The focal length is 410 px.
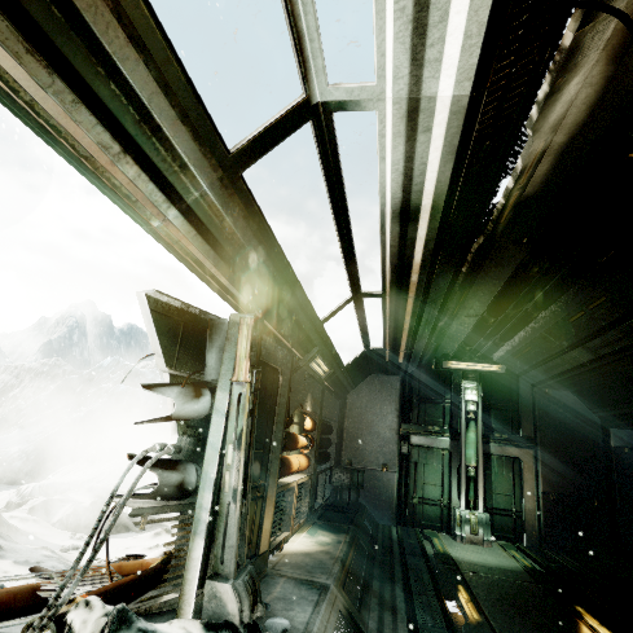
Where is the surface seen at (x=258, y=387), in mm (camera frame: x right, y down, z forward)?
(-553, 672, 3947)

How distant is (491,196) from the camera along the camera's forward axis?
3820 millimetres

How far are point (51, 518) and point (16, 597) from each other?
4.16 m

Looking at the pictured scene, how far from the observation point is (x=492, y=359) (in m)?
12.3

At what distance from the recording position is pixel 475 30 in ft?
6.58

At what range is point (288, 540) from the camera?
21.8ft

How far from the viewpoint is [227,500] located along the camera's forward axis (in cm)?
371

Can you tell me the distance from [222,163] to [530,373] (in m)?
11.0

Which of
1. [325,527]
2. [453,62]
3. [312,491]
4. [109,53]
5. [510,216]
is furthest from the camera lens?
[312,491]

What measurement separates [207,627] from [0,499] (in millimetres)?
11621

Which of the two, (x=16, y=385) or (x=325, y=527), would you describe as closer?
(x=325, y=527)

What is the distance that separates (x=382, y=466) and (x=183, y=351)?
362 inches

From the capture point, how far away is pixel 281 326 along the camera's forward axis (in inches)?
197

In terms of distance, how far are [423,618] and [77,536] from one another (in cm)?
544

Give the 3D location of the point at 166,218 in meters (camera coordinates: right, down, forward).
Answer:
(-0.91, -0.59, 2.47)

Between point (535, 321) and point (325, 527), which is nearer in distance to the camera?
point (325, 527)

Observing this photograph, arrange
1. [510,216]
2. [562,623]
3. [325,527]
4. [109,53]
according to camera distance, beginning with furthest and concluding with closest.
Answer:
[325,527] → [562,623] → [510,216] → [109,53]

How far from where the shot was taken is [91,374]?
767 inches

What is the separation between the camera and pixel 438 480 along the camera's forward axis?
38.0 ft

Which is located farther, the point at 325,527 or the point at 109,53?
the point at 325,527

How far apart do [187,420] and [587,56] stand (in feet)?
14.2

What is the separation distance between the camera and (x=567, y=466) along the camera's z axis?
11162 mm

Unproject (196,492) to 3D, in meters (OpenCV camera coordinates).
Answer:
(-1.18, 1.71, 4.09)
